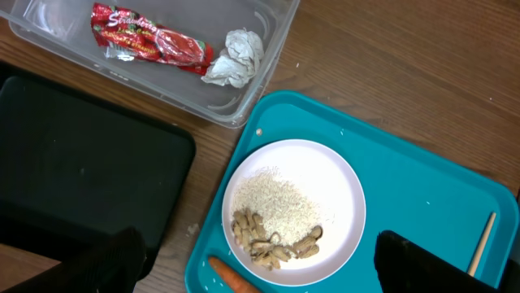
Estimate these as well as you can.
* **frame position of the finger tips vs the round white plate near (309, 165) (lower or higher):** lower
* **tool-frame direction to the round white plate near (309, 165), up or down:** down
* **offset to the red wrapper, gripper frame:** left: 15 centimetres, up: 5 centimetres, forward: 26 centimetres
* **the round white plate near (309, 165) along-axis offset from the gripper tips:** 24 centimetres
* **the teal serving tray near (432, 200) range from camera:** 38 centimetres
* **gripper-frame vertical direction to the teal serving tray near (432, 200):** down
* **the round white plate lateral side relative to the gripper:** right
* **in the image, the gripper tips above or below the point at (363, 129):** below
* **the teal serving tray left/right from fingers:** right: 25 centimetres
